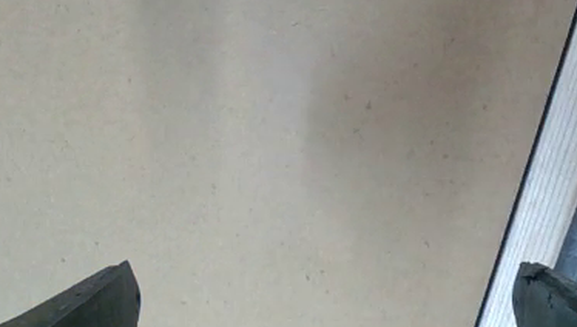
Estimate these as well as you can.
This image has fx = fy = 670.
the spot at pixel 212,19 depth - 21.7 cm.
the spot at pixel 53,151 observed depth - 25.3 cm.
the spot at pixel 116,167 z-depth - 24.7 cm.
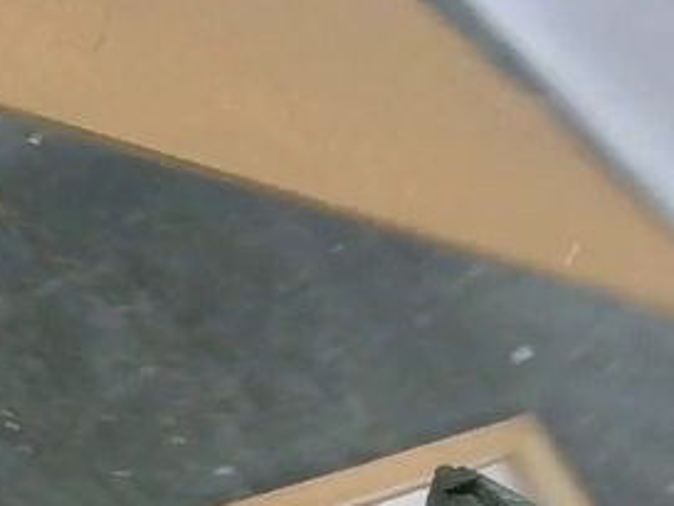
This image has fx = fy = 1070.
the spot at pixel 359,299 depth - 57.3 cm.
the spot at pixel 334,349 observed depth - 54.8 cm.
the spot at pixel 423,388 z-depth - 54.8 cm.
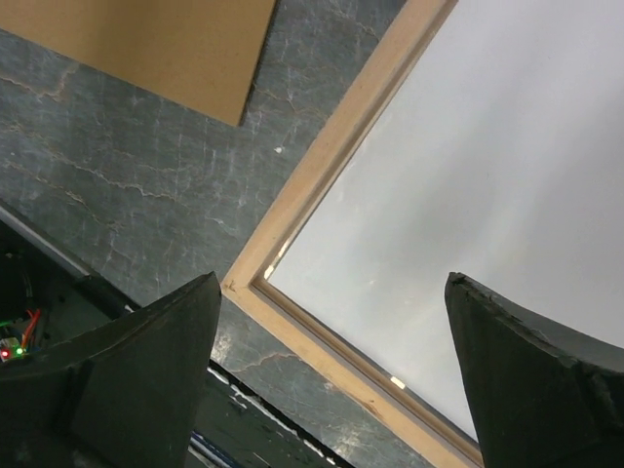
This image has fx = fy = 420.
the spot at pixel 350,310 depth - 27.0 cm.
the spot at pixel 28,127 observed depth - 32.3 cm.
the spot at pixel 588,68 z-depth - 20.4 cm.
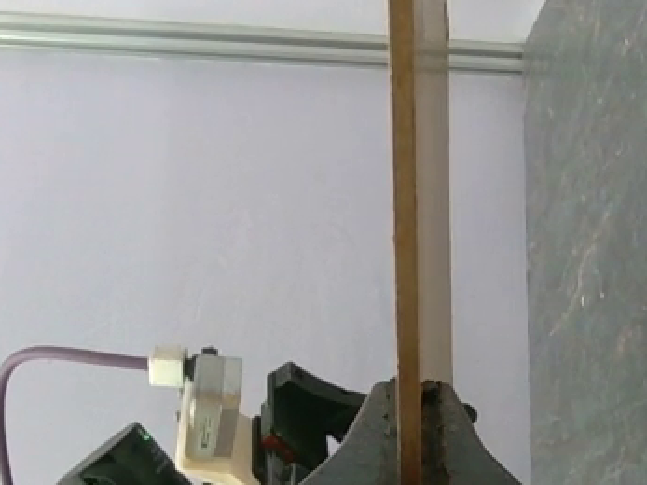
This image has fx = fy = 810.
the spot at pixel 511,32 depth - 92.3 cm.
the spot at pixel 381,51 observed depth - 96.1 cm.
the spot at pixel 94,38 z-depth - 97.2 cm.
